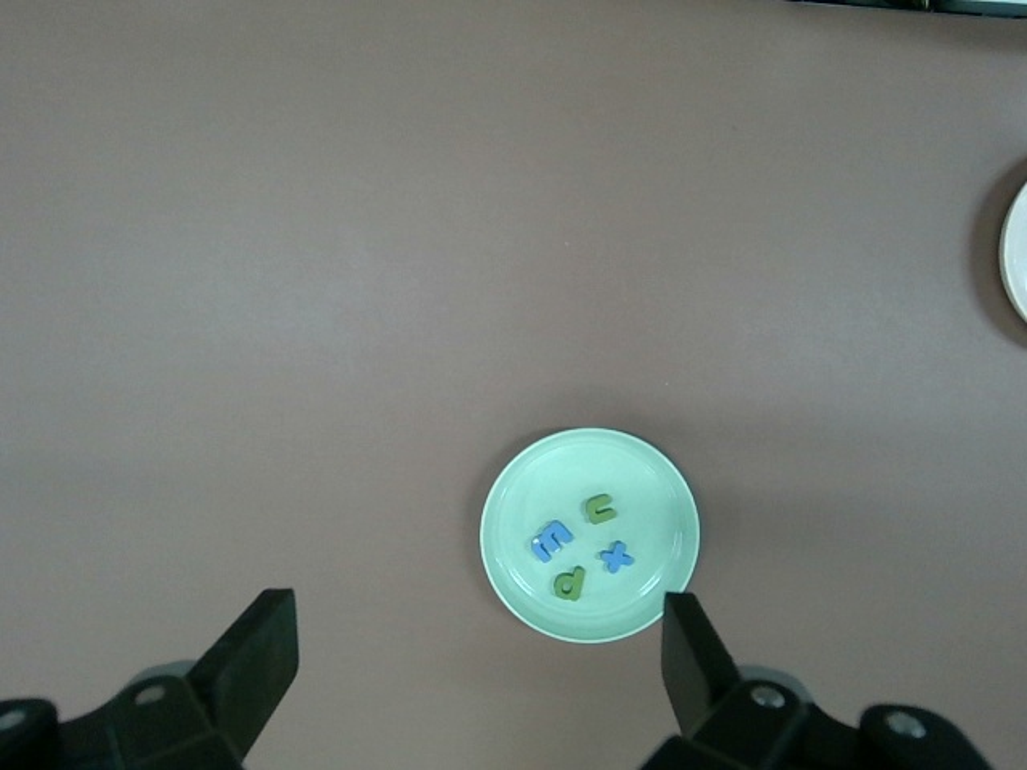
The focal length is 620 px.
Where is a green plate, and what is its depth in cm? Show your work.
Location: (586, 490)
Edges: (480, 535), (698, 535)
Span in the image = 698 - 480 = 218 px
Physical span ≈ 20.0 cm
Depth = focal length * physical span / span in the image = 620 * 20.0 / 218 = 56.9 cm
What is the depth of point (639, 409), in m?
0.588
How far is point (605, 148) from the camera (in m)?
0.574
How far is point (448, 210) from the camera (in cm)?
57.5
